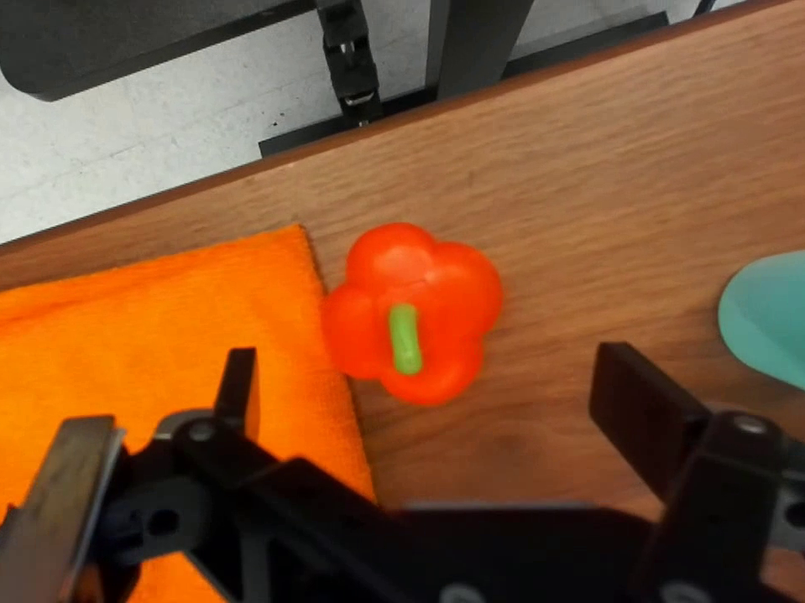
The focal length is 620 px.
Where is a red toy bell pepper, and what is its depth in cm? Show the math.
Pixel: (413, 308)
Endpoints: (382, 385), (437, 241)
Size in the image = √((437 - 382)² + (385 - 241)²) = 154 px
True size ≈ 4.2 cm
Depth = focal length × true size / size in the image = 620 × 4.2 / 154 = 16.9 cm
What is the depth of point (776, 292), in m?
0.166
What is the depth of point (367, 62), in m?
0.308
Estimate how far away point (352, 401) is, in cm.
22.7
